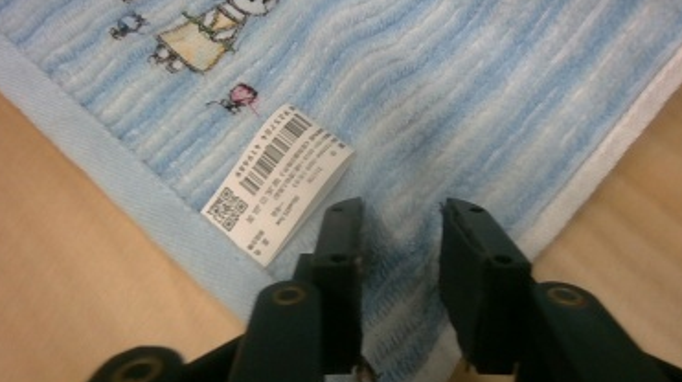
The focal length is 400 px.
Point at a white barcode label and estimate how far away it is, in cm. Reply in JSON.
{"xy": [278, 180], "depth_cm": 11.8}
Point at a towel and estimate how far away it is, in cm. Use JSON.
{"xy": [488, 87], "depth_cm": 11.6}
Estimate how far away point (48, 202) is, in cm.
11.9
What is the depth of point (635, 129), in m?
0.126
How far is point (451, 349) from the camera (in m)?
0.089
